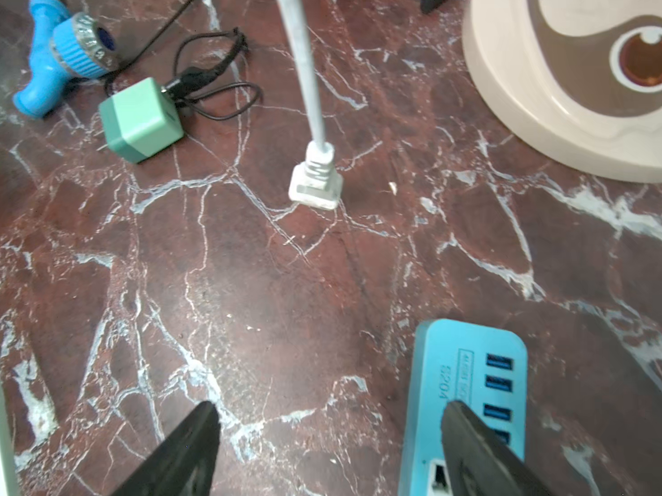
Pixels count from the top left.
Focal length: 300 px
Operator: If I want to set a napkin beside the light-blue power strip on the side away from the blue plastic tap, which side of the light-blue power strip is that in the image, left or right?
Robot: right
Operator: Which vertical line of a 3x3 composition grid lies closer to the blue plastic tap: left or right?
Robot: left
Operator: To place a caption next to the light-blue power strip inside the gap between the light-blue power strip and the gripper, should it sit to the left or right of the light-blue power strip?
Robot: left
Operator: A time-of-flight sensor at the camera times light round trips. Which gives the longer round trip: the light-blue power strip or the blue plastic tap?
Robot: the blue plastic tap
